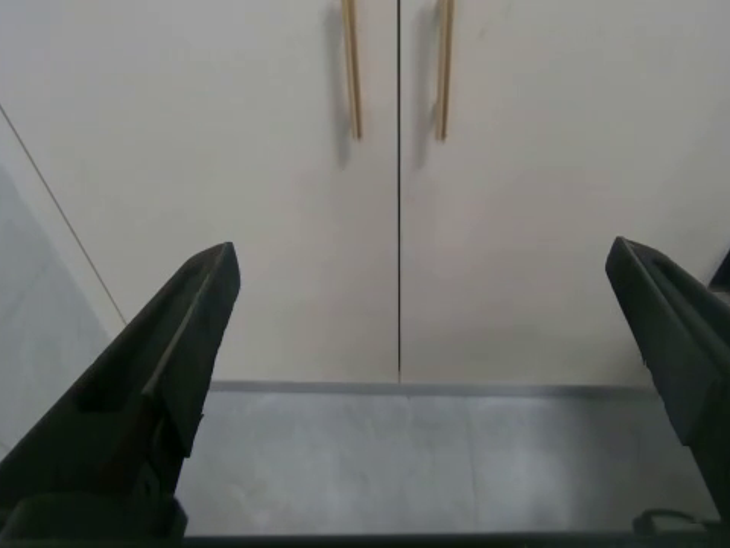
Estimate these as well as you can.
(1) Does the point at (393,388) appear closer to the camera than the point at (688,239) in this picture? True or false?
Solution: False.
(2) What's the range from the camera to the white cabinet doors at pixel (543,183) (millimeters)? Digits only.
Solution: 540
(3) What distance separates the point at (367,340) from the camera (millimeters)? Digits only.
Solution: 753
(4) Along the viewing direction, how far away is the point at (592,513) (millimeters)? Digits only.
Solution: 780
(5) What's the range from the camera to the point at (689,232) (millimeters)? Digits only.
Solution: 578
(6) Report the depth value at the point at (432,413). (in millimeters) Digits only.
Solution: 923
